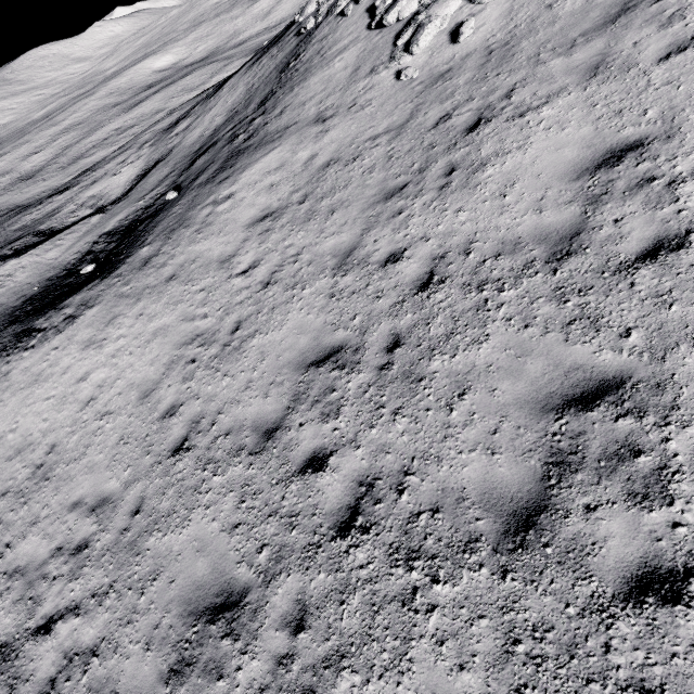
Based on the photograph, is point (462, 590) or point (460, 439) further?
point (460, 439)

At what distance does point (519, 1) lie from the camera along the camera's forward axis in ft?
29.1

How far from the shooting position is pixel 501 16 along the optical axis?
9.03 m

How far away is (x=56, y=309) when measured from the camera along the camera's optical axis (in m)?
13.0

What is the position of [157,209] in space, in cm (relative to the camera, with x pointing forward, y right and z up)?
(1556, -849, 615)

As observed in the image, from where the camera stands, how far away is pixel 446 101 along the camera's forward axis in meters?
8.64

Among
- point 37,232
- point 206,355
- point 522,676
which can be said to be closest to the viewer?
point 522,676

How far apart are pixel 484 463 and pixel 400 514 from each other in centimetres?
128

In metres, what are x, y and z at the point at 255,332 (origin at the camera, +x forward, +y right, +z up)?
(7.83, -2.07, 0.33)

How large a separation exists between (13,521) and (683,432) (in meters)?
12.6

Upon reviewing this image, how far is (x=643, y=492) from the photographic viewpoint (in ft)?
11.9

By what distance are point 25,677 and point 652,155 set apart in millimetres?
13350

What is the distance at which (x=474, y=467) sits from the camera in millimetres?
4465

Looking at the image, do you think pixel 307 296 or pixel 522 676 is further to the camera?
pixel 307 296

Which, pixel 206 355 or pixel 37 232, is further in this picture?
pixel 37 232

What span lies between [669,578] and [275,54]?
25608 millimetres

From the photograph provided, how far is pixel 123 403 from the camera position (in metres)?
8.62

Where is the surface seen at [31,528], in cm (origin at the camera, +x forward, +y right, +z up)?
(770, -699, -403)

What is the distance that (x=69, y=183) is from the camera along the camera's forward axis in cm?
3647

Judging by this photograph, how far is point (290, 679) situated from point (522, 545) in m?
3.23

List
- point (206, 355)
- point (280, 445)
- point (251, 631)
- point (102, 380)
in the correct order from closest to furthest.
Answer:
point (251, 631) → point (280, 445) → point (206, 355) → point (102, 380)

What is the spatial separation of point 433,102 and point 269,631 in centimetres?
1140

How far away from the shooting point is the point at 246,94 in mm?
18953
